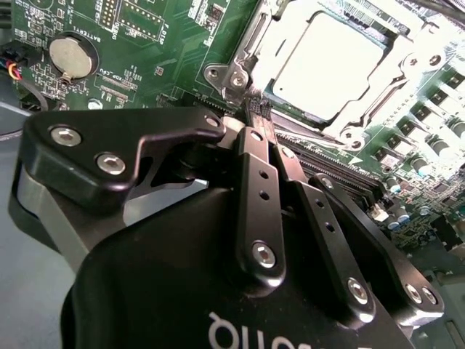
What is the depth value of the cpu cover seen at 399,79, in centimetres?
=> 14.4 centimetres.
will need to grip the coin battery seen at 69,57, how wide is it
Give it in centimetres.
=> I'd estimate 2.3 centimetres.
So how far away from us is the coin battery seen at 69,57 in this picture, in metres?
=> Close to 0.139 metres.
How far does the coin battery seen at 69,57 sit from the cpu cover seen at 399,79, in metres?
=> Close to 0.164 metres.
